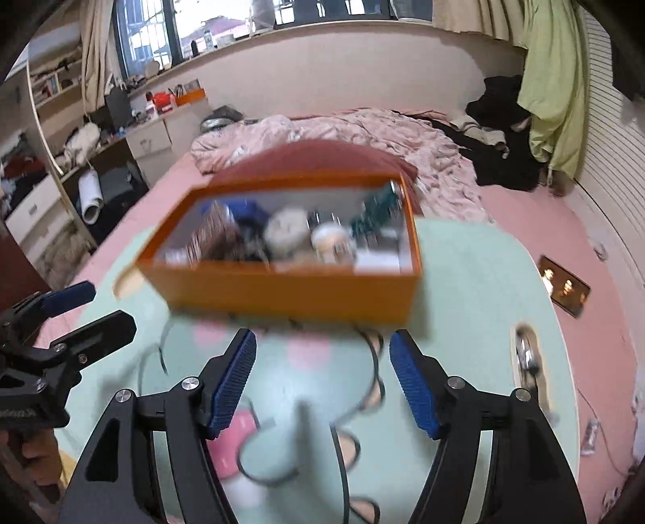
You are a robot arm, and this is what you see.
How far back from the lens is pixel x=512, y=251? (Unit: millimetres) Around 227 mm.
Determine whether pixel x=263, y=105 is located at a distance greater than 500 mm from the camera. Yes.
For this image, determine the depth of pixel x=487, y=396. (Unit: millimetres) Around 64 mm.
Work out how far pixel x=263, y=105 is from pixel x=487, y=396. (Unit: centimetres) Around 155.7 cm.
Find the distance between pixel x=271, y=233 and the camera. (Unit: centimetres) Around 24.1 cm.
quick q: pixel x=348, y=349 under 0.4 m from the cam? Yes.
